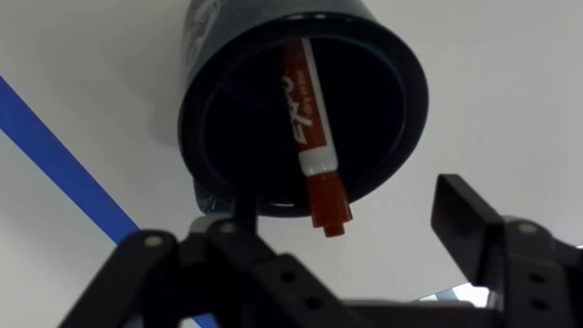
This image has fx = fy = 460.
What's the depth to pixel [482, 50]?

It's about 28.8 centimetres away.

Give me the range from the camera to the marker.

Roughly 20.3 centimetres.

